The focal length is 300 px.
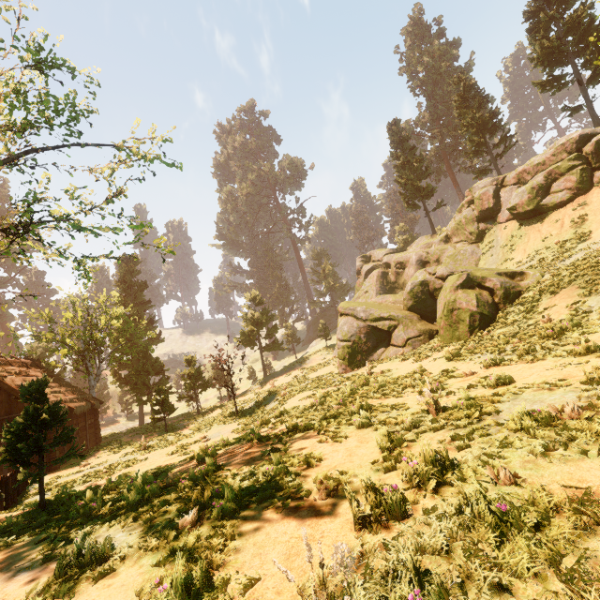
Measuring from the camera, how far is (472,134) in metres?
33.8

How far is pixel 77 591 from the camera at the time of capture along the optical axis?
12.1 feet

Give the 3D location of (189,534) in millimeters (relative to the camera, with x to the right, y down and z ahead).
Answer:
(-1526, 3254, 4156)

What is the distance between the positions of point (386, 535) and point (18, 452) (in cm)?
1013

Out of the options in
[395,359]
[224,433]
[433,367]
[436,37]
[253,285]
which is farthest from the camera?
[253,285]

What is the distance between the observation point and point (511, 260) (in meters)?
21.5

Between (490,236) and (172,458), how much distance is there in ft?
89.9

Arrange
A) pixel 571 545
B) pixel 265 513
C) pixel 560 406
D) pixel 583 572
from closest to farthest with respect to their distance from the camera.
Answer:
1. pixel 583 572
2. pixel 571 545
3. pixel 265 513
4. pixel 560 406

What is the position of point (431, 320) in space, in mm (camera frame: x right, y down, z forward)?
(8864, 1356, 20188)

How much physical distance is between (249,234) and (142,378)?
4818 cm

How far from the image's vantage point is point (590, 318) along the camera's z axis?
10.0 meters

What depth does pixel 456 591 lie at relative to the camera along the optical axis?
2377mm

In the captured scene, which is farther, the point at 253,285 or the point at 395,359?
the point at 253,285

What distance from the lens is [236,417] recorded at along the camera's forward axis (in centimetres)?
2056

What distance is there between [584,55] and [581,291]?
2741 centimetres

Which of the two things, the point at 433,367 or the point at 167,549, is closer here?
the point at 167,549

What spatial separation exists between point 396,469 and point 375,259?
35608mm

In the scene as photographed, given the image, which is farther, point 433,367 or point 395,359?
point 395,359

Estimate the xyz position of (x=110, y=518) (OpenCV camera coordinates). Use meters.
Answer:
(-3.51, 4.05, 5.55)

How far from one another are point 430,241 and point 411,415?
1095 inches

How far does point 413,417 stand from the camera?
709 cm

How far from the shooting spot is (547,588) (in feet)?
7.25

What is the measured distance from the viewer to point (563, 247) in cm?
1802
